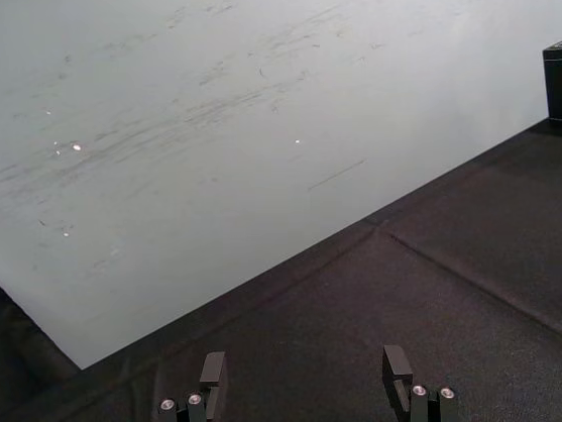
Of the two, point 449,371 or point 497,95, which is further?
point 497,95

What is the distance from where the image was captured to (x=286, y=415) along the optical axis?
1.071ft

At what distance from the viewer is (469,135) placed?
29.68 inches

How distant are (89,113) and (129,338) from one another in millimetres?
378

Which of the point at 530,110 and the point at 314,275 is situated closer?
the point at 314,275

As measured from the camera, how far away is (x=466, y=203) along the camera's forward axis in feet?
1.614

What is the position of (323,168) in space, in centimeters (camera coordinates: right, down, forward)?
(7.3, -7.4, 68.8)

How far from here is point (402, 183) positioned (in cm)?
73.9

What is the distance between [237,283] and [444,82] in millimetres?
511

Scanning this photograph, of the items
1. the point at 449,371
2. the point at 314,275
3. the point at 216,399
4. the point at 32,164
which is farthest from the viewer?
the point at 32,164

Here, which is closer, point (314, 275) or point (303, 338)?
point (303, 338)

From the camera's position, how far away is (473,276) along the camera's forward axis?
374 millimetres

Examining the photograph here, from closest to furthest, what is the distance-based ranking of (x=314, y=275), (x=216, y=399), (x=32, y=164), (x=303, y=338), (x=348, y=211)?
(x=216, y=399)
(x=303, y=338)
(x=314, y=275)
(x=32, y=164)
(x=348, y=211)

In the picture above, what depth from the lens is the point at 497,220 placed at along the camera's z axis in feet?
1.428

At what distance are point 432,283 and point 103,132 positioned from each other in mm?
506

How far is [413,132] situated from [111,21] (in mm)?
519

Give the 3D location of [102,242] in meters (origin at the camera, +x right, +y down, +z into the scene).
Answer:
(-0.286, 0.051, 0.646)

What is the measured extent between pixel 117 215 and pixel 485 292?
53.1cm

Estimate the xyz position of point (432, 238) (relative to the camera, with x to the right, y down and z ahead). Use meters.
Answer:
(0.175, 0.032, 0.458)

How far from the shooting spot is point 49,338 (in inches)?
25.97

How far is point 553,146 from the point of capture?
1.723ft

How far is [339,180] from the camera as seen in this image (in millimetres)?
702

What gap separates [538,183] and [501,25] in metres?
0.385
